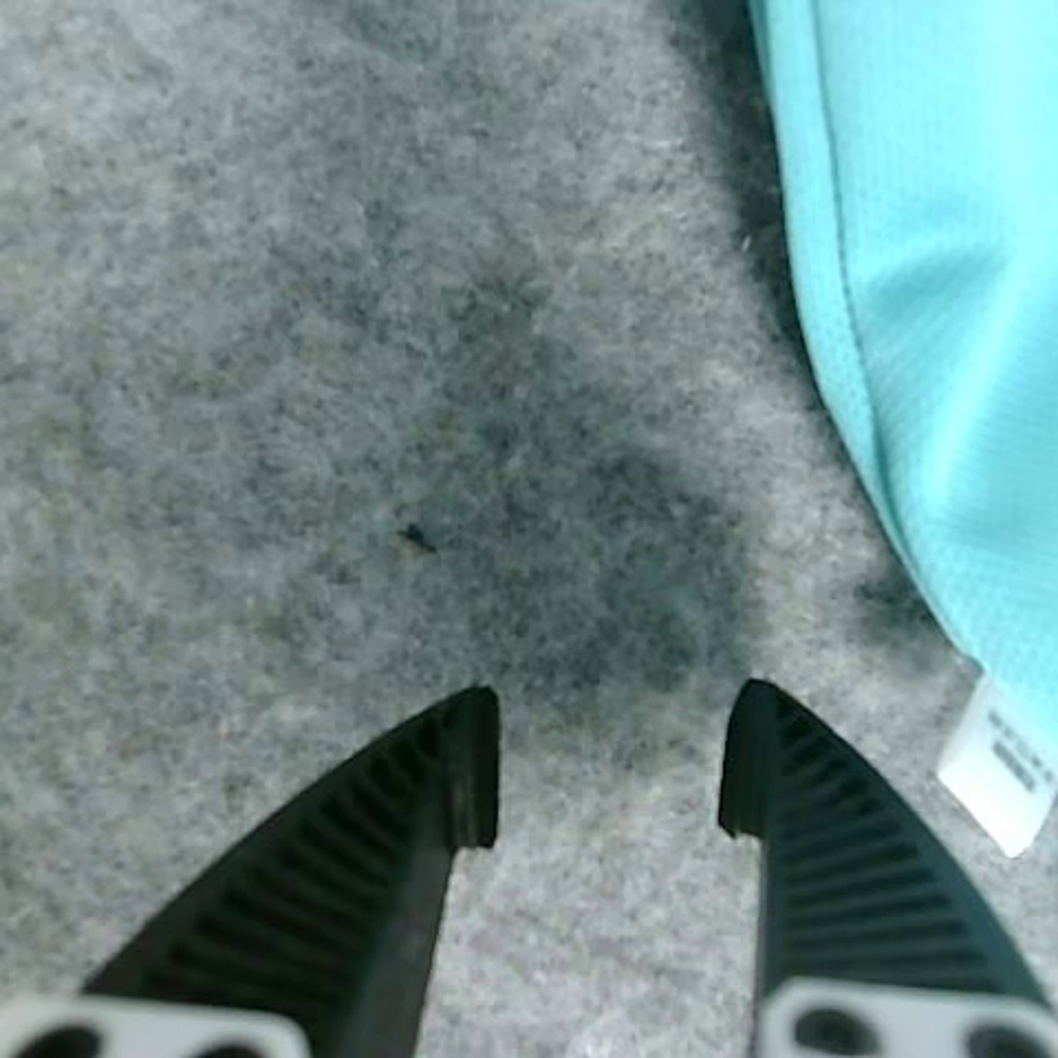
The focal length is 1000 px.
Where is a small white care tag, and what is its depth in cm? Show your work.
Position in the image: (995, 763)
Opposite edges: (959, 724), (1043, 820)
Apparent size = sqrt((1043 - 959)^2 + (820 - 724)^2) = 128 px
True size: about 1.7 cm
Depth = focal length * true size / apparent size = 1000 * 1.7 / 128 = 13.3 cm
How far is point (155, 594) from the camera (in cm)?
13.1
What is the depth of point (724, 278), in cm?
13.8
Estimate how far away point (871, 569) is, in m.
0.138
